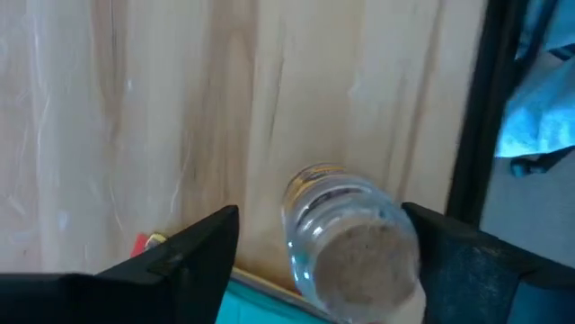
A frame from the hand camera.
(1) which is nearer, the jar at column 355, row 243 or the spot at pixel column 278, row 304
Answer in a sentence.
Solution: Looking at the jar at column 355, row 243 and the spot at pixel column 278, row 304, the camera sits closer to the jar at column 355, row 243.
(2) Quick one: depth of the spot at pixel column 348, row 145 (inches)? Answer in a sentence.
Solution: The spot at pixel column 348, row 145 has a depth from the camera of 5.3in.
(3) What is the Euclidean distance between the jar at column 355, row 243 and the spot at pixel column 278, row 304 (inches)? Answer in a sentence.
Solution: The distance of the jar at column 355, row 243 from the spot at pixel column 278, row 304 is about 2.8in.
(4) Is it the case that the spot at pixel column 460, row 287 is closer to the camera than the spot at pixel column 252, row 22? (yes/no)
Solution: Yes.
